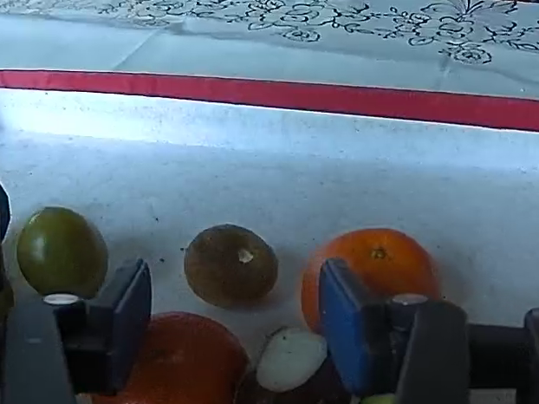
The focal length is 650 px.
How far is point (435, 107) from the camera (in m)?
0.276
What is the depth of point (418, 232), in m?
0.241
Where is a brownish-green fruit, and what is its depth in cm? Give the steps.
Location: (62, 255)
Edge pixels: (16, 252), (107, 252)
Size in the image = 107 - 16 = 91 px
True size ~ 3.2 cm
Depth = focal length * true size / size in the image = 650 * 3.2 / 91 = 22.9 cm
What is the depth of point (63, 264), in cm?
21.3
